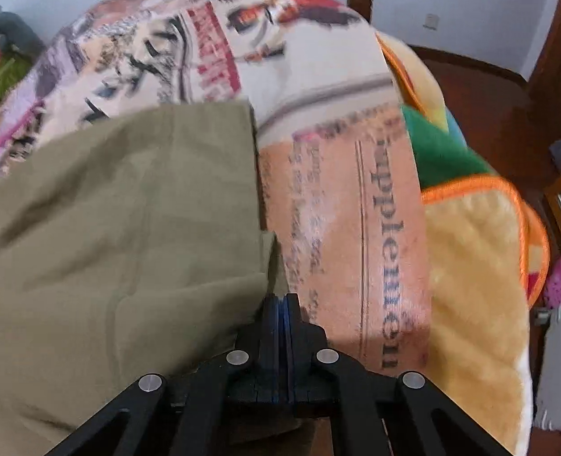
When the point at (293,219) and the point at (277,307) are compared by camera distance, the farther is the point at (293,219).
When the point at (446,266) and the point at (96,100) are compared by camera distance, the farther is the point at (96,100).
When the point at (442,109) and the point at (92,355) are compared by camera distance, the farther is the point at (442,109).
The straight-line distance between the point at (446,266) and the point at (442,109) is 13.6 centimetres.
